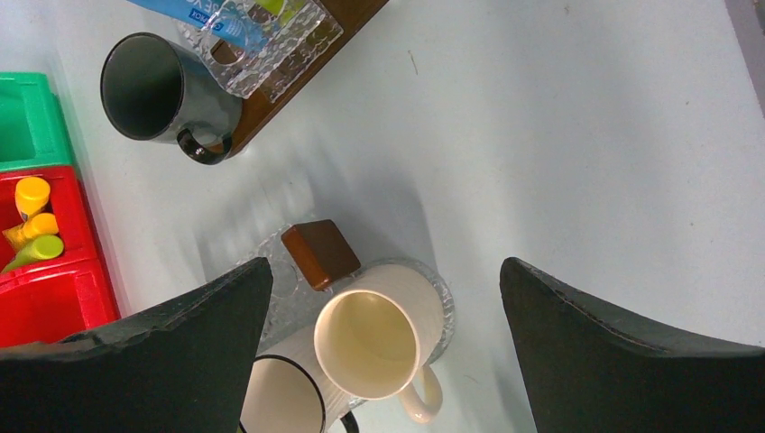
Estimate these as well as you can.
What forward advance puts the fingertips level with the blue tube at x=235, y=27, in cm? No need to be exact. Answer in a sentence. The blue tube at x=235, y=27 lies ahead of the gripper tips, along the gripper axis, by 24 cm.
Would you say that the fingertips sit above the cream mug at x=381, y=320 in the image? Yes.
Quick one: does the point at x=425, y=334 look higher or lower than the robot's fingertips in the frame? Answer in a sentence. In the frame, the point at x=425, y=334 appears lower than the robot's fingertips.
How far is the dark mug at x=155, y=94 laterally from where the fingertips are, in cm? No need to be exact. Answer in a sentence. The left-right offset of the dark mug at x=155, y=94 with respect to the end effector is 22 cm to the left.
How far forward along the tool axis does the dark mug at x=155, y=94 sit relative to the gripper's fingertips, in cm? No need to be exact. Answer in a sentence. Depth-wise, along the approach, the dark mug at x=155, y=94 lies in front of the fingers by 25 cm.
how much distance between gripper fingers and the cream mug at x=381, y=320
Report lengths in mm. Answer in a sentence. The gap from the gripper tips to the cream mug at x=381, y=320 is around 257 mm.
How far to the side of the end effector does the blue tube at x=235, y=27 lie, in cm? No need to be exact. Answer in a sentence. I need to move sideways to line up with the blue tube at x=235, y=27, and the move is 12 cm to the left.
